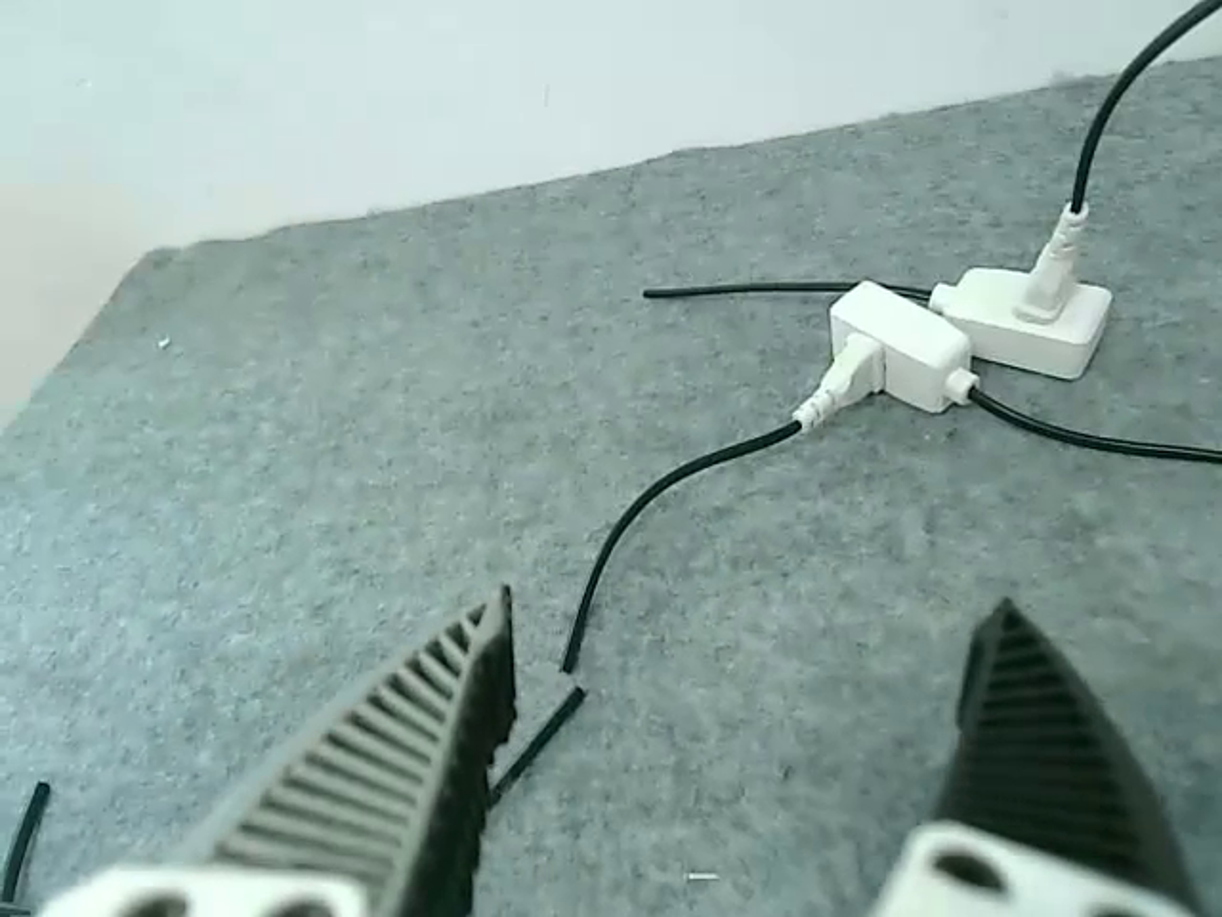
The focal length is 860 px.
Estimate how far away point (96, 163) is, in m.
0.533
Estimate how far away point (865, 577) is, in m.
0.270
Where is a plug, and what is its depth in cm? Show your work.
Location: (1037, 319)
Endpoints: (1015, 271), (1079, 376)
Size in pixels = sqrt((1079 - 1015)^2 + (376 - 271)^2) = 123 px
Real size ≈ 4.2 cm
Depth = focal length * real size / size in pixels = 860 * 4.2 / 123 = 29.4 cm
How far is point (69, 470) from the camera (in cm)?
43.2
